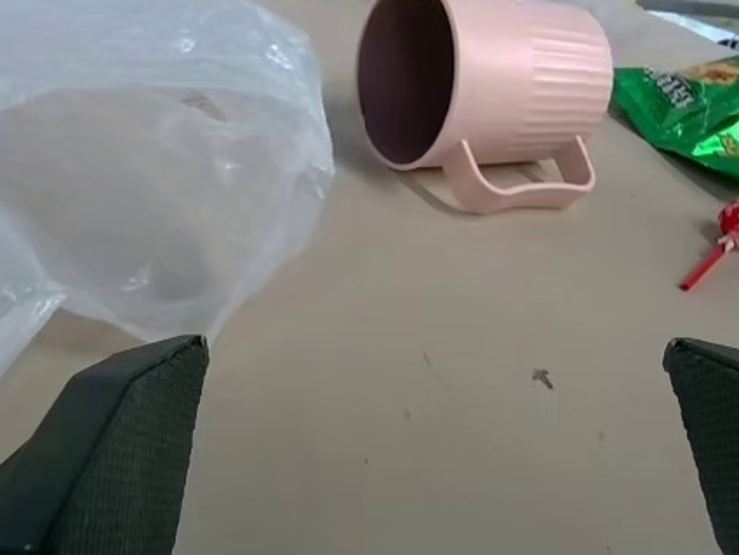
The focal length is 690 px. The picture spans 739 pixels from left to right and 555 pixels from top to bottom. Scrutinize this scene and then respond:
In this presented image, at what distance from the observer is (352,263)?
0.240m

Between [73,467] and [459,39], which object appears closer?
[73,467]

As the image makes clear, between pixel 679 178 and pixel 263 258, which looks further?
pixel 679 178

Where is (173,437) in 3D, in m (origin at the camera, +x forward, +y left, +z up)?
(0.087, 0.026, -0.021)

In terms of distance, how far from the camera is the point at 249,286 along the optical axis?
19.2cm

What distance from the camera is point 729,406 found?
3.42 inches

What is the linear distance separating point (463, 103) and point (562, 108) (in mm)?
52

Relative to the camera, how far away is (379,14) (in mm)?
311

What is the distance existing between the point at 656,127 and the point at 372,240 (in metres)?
0.244

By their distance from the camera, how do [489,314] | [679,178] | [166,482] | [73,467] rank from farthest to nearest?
[679,178] → [489,314] → [166,482] → [73,467]

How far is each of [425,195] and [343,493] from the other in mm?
163

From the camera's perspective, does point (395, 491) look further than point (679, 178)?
No

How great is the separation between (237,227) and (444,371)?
0.242ft

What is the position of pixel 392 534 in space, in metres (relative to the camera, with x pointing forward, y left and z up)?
(0.153, -0.005, -0.059)

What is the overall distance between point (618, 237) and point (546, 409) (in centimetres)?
13.1

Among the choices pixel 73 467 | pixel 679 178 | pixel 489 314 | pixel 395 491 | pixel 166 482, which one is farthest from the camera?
pixel 679 178

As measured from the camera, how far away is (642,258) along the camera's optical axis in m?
0.293

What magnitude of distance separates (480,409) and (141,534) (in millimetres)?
133

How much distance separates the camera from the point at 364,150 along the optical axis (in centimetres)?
31.5

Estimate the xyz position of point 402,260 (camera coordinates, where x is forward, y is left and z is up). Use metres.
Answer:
(0.250, -0.012, 0.006)

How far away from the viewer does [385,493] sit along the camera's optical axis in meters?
0.162

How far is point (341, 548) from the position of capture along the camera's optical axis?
14.7 cm

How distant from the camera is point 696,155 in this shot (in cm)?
39.1
